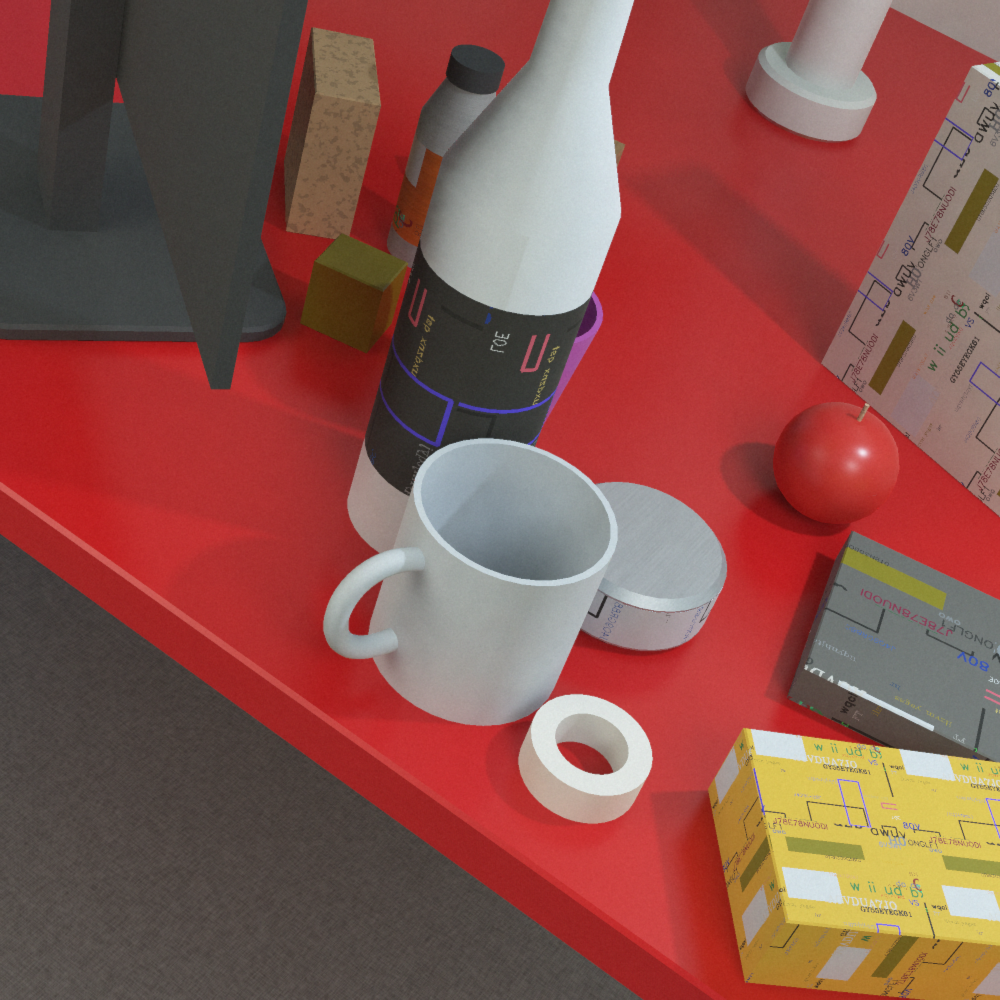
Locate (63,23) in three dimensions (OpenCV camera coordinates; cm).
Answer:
(-21.3, -23.2, 76.3)

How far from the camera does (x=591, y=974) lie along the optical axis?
152.9 cm

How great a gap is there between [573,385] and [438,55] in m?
0.37

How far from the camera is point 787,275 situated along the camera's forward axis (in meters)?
1.02

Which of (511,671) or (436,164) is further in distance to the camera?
(436,164)

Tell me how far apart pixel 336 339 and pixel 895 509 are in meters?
0.32

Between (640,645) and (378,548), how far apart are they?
0.13 meters

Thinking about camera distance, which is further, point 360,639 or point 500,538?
point 500,538

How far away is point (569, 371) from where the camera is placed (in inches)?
29.97

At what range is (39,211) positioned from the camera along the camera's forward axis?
83.4 cm

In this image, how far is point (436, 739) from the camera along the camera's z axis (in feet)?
2.14

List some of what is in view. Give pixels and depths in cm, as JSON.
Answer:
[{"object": "box", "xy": [330, 134], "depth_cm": 86.1}]

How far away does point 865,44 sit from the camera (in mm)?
1154

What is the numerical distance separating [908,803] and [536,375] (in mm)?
233

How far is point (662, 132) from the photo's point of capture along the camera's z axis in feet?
3.68

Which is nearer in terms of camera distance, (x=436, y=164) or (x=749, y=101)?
(x=436, y=164)

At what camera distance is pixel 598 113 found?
0.60 meters

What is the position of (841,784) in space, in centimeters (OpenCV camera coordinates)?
(13.9, 11.6, 63.6)
